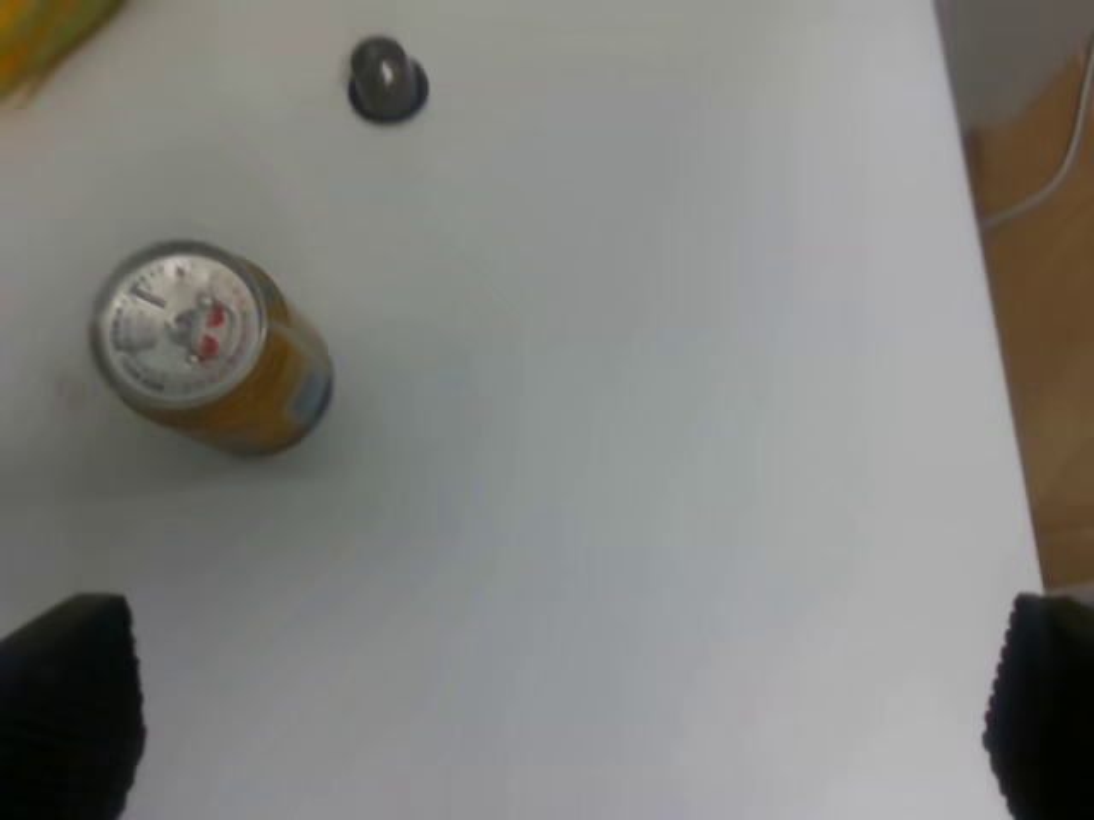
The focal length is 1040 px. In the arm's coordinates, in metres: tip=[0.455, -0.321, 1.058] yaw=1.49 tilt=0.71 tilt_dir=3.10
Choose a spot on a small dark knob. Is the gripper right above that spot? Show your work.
Small dark knob: pixel (387, 79)
Spot straight below the gripper: (557, 725)
Error right in the image ≈ -0.070 m
Error up in the image ≈ 0.264 m
Image right, in the arm's axes = (cos(yaw), sin(yaw)) = (cos(1.49), sin(1.49)) = (0.081, 0.997)
Image up, in the arm's axes = (-sin(yaw), cos(yaw)) = (-0.997, 0.081)
Move = error right × image right + error up × image up = -0.070 × (0.081, 0.997) + 0.264 × (-0.997, 0.081) = (-0.269, -0.048) m
New position = tip + move = (0.455, -0.321) + (-0.269, -0.048) = (0.186, -0.369) m
Distance to move = √((-0.269)² + (-0.048)²) = 0.273 m
Lined up (within 0.02 m)? 0.273 ≥ 0.02, so no
